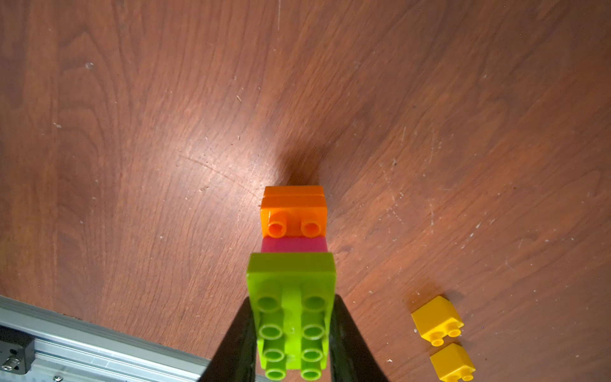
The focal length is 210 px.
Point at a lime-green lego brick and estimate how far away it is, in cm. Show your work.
Location: (289, 280)
Opposite edges: (254, 316), (330, 316)
Apparent size = 330 - 254 = 76 px
Physical size: about 2.9 cm
Depth = focal length * physical size / apparent size = 210 * 2.9 / 76 = 8.0 cm
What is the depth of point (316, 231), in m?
0.101
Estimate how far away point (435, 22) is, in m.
0.100
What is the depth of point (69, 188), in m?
0.145
